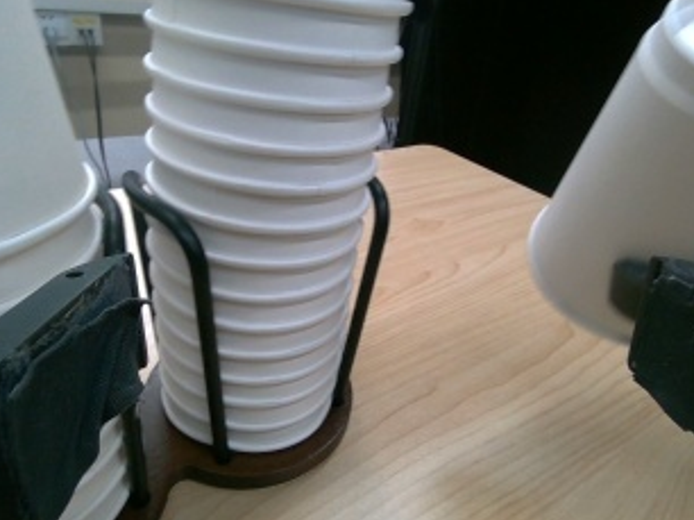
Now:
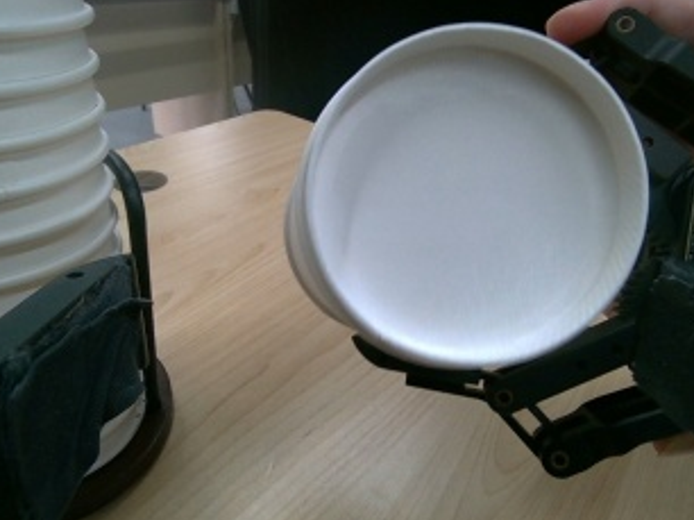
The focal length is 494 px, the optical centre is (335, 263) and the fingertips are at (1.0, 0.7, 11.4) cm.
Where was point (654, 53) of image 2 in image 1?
out of view
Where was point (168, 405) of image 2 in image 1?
[349, 404]
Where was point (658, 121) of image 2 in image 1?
out of view
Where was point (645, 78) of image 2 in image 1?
out of view
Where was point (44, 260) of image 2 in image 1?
[318, 250]
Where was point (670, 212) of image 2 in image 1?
out of view
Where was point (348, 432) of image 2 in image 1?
[523, 467]
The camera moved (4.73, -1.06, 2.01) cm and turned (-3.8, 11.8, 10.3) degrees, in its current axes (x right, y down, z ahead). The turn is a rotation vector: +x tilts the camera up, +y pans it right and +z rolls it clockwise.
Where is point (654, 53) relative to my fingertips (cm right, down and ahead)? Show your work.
Match in image 1: out of view, so can't triangulate
Estimated depth ≈ 12.9 cm
Right of the camera = (x - centre x) × depth / focal length = (654 - 335) × 12.9 / 494 = 8.3 cm
Down from the camera = (y - centre y) × depth / focal length = (53 - 263) × 12.9 / 494 = -5.5 cm
From the fingertips = (right, down, depth) - fingertips = (8.3, -5.5, 12.9) - (1.0, 0.7, 11.4) = (7.3, -6.2, 1.5) cm
Would the fingertips close on that exact spot? no
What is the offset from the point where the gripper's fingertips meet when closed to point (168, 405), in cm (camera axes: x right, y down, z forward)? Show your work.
Match in image 1: (349, 404)
Lens distortion: small
Corrected for the turn = (349, 404) rotated by (3.8, -11.8, -10.3) degrees = (270, 375)
Shift in x = 270 - 168 = 102 px
Pixels from centre = 270 - 335 = -65 px
Depth = (focal length × move right - pixels from centre × move ahead) / shift = (494 × 4.73 - (-65) × 2.01) / 102 = (2336.62 - (-130.65)) / 102 = 2467.27 / 102 = 24.2 cm
Right of the camera = (x - centre x) × depth / focal length = (168 - 335) × 24.2 / 494 = -8.2 cm
Down from the camera = (y - centre y) × depth / focal length = (405 - 263) × 24.2 / 494 = 7.0 cm
From the fingertips = (right, down, depth) - fingertips = (-8.2, 7.0, 24.2) - (1.0, 0.7, 11.4) = (-9.2, 6.3, 12.8) cm
Would the fingertips close on that exact spot? no
